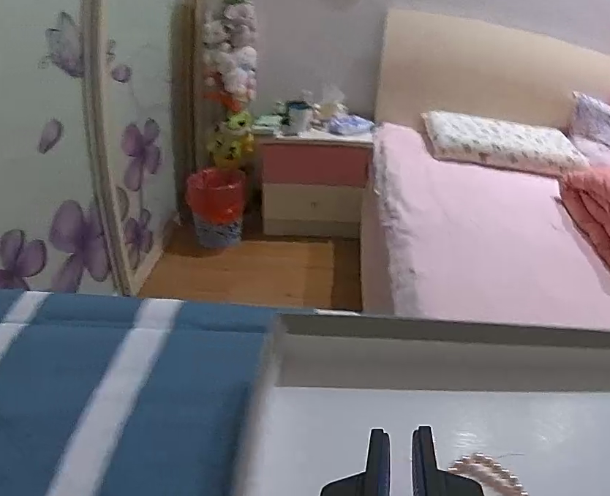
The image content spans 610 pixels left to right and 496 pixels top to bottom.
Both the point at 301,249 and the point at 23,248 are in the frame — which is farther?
the point at 301,249

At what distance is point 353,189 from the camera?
1.86 meters

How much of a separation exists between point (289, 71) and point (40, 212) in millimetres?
1309

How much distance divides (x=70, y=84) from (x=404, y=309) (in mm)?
1119

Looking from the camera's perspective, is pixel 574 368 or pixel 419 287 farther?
pixel 419 287

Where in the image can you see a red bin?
(213,205)

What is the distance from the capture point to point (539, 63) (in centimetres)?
177.3

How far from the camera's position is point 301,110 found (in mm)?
1888

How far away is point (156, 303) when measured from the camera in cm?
32.3

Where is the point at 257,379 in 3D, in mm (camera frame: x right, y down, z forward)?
(-24, 62, 210)

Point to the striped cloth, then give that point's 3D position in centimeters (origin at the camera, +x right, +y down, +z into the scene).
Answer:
(36, 438), at (-16.1, 9.7, 21.1)

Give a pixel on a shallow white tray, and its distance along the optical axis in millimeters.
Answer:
[488, 341], 249 millimeters

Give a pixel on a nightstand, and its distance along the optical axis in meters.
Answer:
(314, 183), 1.875 meters

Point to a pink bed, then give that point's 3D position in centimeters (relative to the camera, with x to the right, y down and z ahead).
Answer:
(510, 249), at (51.1, -0.8, 105.1)

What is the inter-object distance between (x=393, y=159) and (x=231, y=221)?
2.340 feet

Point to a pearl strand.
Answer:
[503, 487]

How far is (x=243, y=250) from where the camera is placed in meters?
1.90

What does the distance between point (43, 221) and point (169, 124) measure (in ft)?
3.00

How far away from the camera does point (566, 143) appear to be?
66.27 inches

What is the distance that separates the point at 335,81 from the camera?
200.0 centimetres

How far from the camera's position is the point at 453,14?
1.79 metres

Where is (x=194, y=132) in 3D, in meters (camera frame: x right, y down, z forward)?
(-0.544, -0.567, 2.102)

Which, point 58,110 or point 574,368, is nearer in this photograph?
point 574,368
